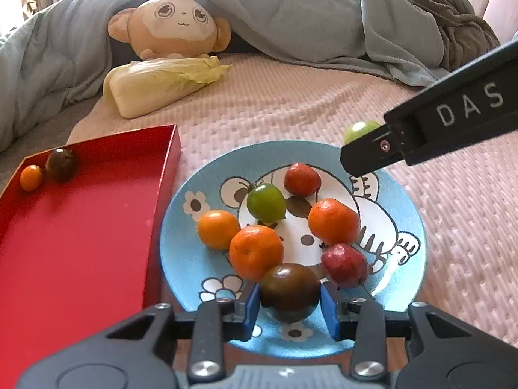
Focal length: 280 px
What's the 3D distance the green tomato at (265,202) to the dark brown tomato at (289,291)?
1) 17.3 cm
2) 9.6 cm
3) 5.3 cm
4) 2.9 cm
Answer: 2
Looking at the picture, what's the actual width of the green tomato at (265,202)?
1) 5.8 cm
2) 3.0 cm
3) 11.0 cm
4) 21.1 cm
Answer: 2
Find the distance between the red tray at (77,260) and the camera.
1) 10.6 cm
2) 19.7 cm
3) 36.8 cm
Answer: 2
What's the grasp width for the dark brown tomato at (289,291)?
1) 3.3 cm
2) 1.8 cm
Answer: 1
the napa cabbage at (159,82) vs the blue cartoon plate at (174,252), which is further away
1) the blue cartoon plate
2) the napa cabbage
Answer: 2
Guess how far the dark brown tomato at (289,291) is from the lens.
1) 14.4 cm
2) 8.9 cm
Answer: 1
